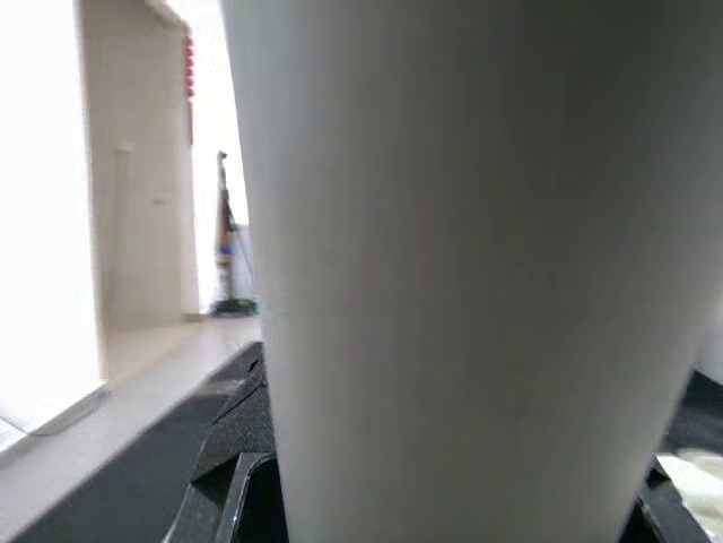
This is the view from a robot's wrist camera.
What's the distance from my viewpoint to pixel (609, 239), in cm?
Looks like 5.0 cm.
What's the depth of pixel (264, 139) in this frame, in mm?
The camera is 55 mm from pixel (264, 139).
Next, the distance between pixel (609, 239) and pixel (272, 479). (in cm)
Around 5.6 cm.
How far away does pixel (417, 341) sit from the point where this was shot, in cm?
Estimated at 5.4 cm.
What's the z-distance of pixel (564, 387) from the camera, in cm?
5.4 cm, roughly.
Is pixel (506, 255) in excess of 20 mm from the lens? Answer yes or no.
Yes
